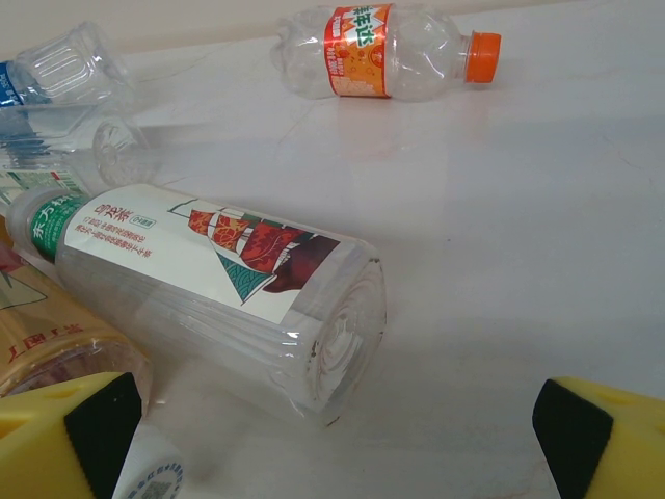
Is the green label at pixel 54,213 less than 7.4 centimeters away from the gripper tips or not?
Options: No | Yes
No
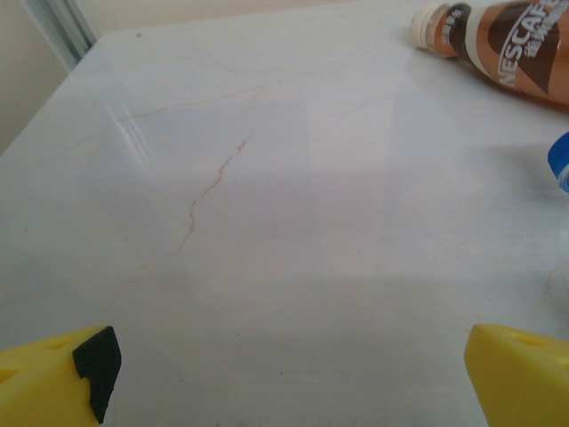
Is the white cap less than 50 centimeters away from the gripper tips or not?
Options: Yes | No
Yes
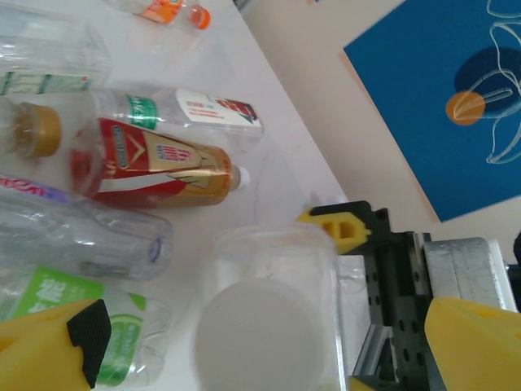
Is the white cap at pixel 245,179 less than 37 centimeters away from the gripper tips or not?
Options: Yes | No
Yes
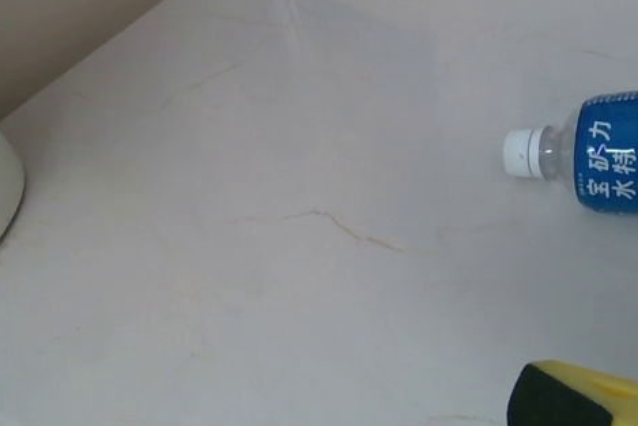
Is the blue-labelled bottle less than 13 centimeters away from the gripper tips or not?
Options: Yes | No
No
